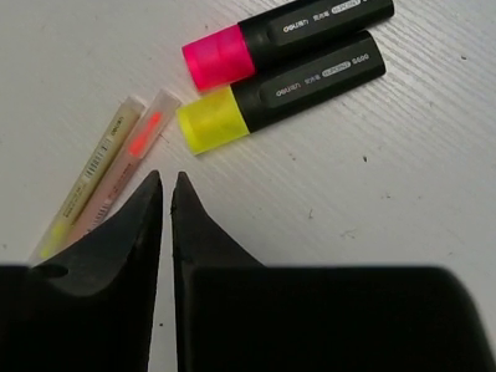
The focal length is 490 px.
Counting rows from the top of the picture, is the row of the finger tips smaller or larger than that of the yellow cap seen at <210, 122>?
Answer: larger
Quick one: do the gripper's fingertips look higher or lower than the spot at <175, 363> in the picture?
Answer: higher
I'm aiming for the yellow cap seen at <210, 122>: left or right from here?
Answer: right
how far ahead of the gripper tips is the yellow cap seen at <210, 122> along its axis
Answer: 76 millimeters
